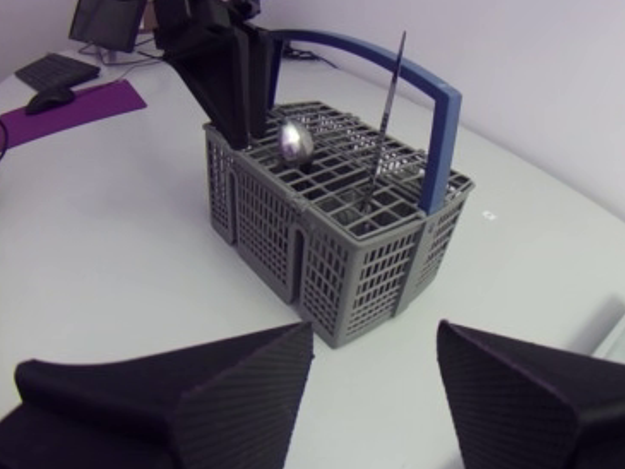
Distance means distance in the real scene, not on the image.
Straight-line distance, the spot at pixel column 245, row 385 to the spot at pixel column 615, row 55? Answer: It's about 0.740 m.
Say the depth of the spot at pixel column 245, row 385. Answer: 0.076 m or so.
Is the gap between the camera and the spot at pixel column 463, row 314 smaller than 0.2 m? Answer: no
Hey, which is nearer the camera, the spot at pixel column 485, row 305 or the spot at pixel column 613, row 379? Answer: Looks like the spot at pixel column 613, row 379.
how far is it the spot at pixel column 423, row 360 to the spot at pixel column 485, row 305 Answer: Best guess: 0.104 m.
